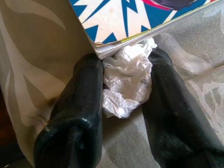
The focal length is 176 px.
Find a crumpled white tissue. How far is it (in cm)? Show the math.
Pixel: (124, 83)
Edge pixels: (128, 116), (130, 46)
Size in pixels = √((130 − 128)² + (116 − 46)²) = 70 px
Physical size ≈ 3.1 cm
Depth = focal length × physical size ÷ size in pixels = 176 × 3.1 ÷ 70 = 7.8 cm
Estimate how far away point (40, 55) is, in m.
0.097
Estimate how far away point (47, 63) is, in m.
0.097
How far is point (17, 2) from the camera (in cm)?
10.2
